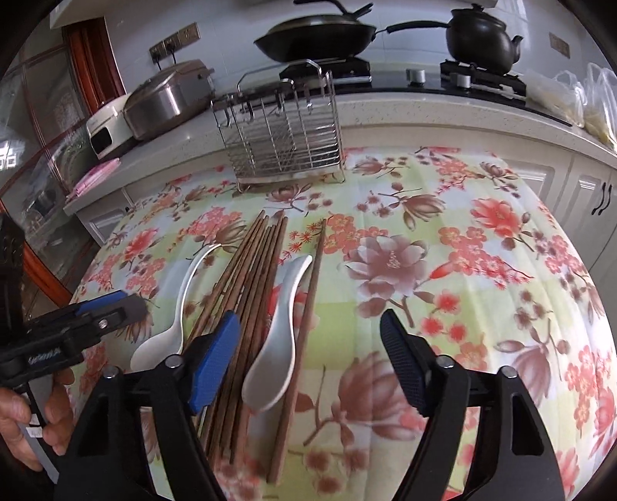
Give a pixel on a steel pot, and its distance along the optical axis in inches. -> (169, 96), 18.7 inches
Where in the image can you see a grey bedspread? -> I can't answer that: there isn't a grey bedspread in the photo.
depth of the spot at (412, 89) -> That's 12.4 inches.
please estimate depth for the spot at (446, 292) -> It's about 6.9 inches away.
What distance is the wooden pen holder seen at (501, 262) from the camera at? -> I can't spot any wooden pen holder.
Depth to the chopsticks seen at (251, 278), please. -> Looks like 8.8 inches.
